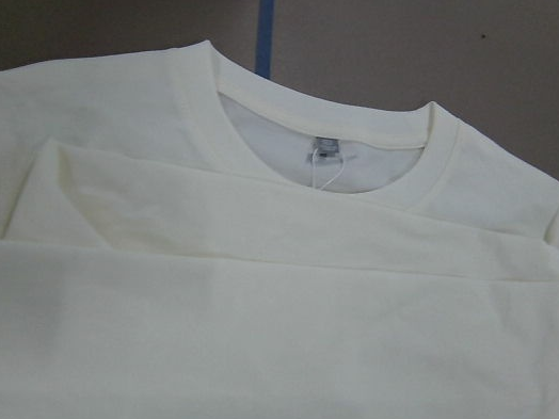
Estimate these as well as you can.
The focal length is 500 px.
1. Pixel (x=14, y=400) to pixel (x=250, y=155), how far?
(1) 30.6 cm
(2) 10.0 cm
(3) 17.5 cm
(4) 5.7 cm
3
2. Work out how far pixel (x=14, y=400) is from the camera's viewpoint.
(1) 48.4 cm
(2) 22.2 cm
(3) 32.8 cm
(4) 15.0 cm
2
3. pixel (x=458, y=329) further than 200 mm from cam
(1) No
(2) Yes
2
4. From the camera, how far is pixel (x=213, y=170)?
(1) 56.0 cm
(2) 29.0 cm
2
